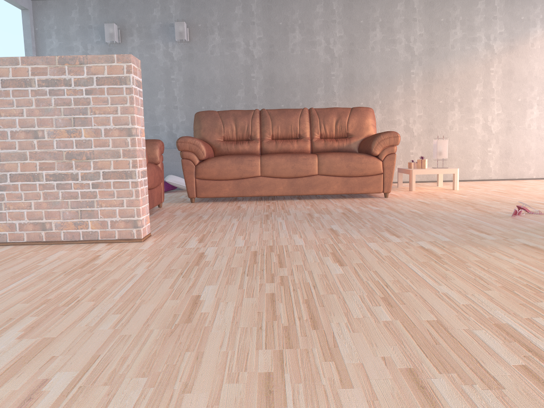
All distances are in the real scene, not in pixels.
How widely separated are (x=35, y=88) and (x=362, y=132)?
351 cm

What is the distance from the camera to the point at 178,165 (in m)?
6.14

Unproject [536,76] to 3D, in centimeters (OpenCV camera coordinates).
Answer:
(350, -168, 623)

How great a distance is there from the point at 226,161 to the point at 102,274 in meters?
2.65

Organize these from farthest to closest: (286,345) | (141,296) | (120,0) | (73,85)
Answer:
(120,0)
(73,85)
(141,296)
(286,345)

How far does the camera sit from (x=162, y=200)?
430 centimetres

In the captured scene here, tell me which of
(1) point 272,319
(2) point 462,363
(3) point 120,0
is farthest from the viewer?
(3) point 120,0

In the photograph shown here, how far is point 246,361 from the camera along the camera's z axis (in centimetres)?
117

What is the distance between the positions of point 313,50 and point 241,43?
3.10 ft

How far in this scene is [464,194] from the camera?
4.82m

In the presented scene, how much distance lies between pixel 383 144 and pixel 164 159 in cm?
293

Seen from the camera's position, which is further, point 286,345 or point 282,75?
point 282,75

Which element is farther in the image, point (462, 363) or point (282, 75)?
point (282, 75)

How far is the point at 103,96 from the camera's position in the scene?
2.63 meters

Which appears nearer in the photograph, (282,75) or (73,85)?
(73,85)

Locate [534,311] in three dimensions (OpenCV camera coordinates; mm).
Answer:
(814, 333, 1460)

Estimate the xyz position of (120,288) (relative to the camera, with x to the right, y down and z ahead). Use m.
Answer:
(-0.59, 0.33, 1.82)

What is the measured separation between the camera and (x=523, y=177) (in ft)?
21.0

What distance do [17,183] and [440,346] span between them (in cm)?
243

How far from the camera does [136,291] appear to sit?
5.80 ft

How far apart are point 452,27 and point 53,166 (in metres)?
5.42

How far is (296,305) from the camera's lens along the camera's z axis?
5.15 ft

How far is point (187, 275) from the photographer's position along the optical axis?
1971mm
